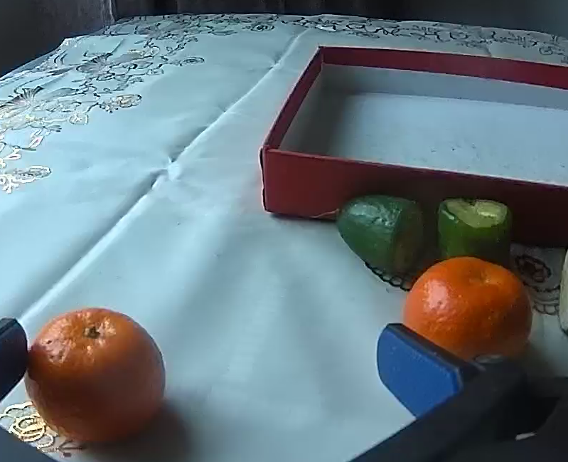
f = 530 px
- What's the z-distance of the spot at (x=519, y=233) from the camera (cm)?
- 22.9 cm from the camera.
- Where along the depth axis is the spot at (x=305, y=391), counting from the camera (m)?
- Estimated at 0.171 m.
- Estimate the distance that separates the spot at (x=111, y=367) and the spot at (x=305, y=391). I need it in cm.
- About 6.4 cm.
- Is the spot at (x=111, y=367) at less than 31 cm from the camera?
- yes
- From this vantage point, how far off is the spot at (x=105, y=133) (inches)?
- Approximately 13.6 in.
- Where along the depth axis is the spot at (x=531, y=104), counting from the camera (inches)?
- Depth: 14.4 in.
